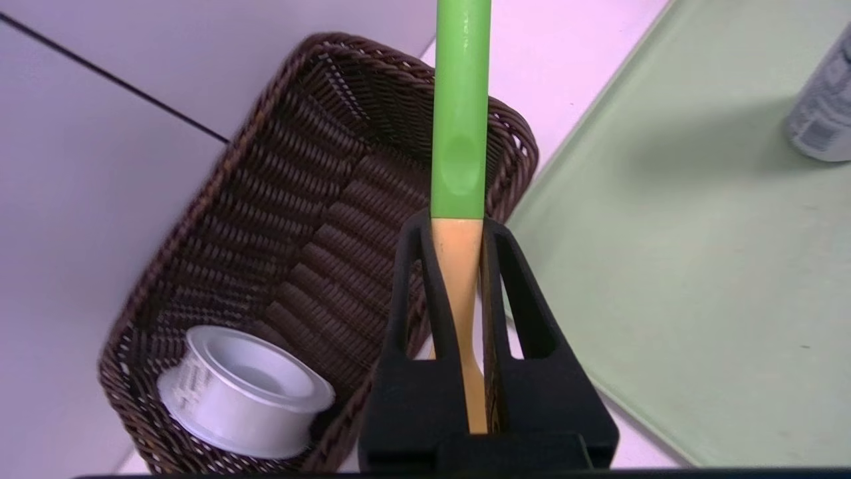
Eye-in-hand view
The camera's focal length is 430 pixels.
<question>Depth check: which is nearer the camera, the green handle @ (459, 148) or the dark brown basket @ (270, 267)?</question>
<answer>the green handle</answer>
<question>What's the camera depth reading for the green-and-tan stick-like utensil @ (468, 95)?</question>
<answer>12.0 cm</answer>
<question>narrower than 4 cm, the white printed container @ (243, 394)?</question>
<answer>no</answer>
